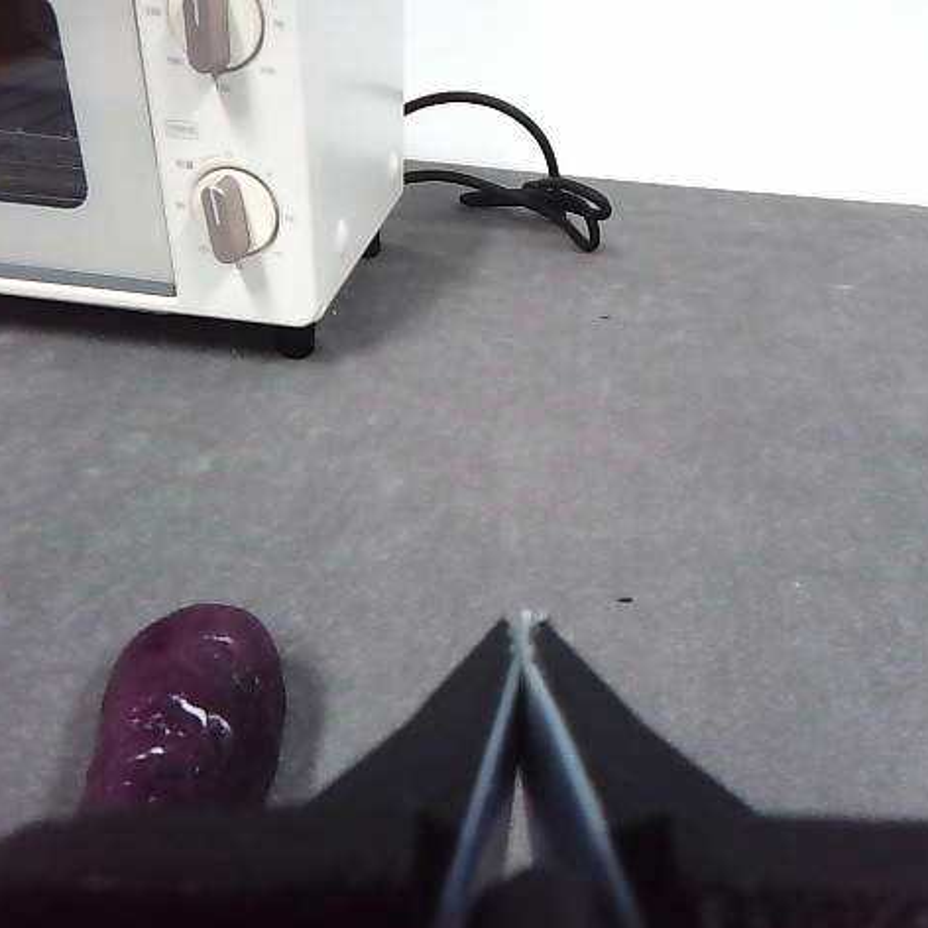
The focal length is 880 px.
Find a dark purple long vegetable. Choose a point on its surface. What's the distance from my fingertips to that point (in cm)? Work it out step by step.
Where the fingertips would meet: pixel (528, 639), depth ≈ 13.4 cm
Dark purple long vegetable: pixel (195, 693), depth ≈ 21.2 cm
Forward = object depth - fingertip depth = 21.2 - 13.4 = 7.8 cm
Right of the fingertips ≈ -7.9 cm
Down from the fingertips ≈ 2.8 cm
Distance = √(forward² + right² + down²) = √(7.8² + (-7.9)² + 2.8²) = 11.4 cm
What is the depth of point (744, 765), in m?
0.262
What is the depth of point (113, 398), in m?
0.394
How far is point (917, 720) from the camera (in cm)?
28.3
